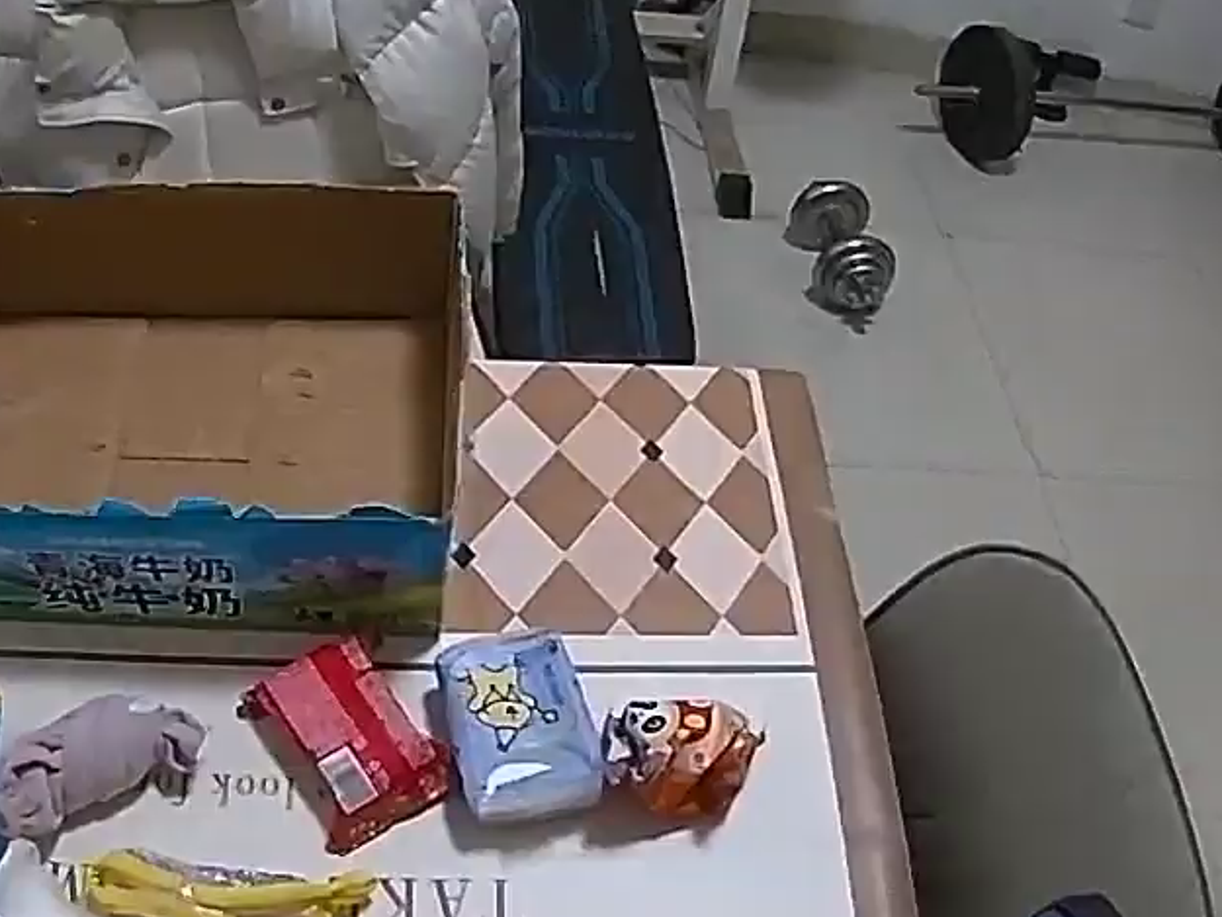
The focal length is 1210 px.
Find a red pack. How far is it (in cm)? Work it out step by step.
Position in the image: (374, 769)
Edges: (300, 659), (399, 818)
Apparent size = √((399 - 300)² + (818 - 659)²) = 187 px
Actual size ≈ 9.8 cm
Depth = focal length × actual size / apparent size = 1210 × 9.8 / 187 = 63.4 cm
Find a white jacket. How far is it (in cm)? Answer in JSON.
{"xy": [276, 0], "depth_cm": 115.1}
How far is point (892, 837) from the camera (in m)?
0.61
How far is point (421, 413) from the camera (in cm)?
75.1
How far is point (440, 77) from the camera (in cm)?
121.6
